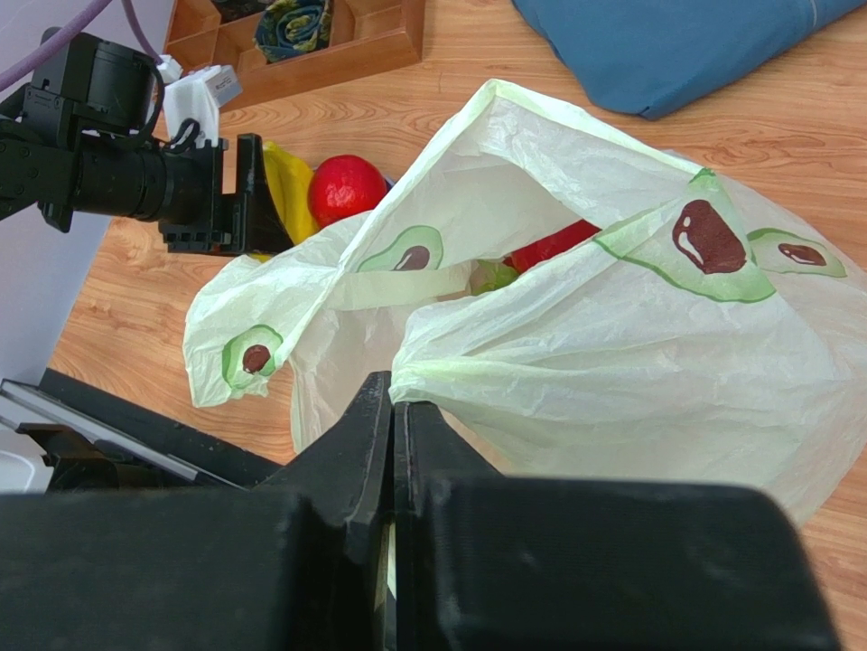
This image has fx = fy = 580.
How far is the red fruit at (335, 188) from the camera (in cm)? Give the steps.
True size ≈ 7.3 cm
Edges: (307, 199), (380, 172)
Apparent size = √((380 − 307)² + (199 − 172)²) = 78 px
Depth = focal length × true size ÷ apparent size = 580 × 7.3 ÷ 78 = 54.3 cm
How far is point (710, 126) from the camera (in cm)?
48.5
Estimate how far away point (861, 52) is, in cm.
45.4
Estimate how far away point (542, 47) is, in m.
0.57
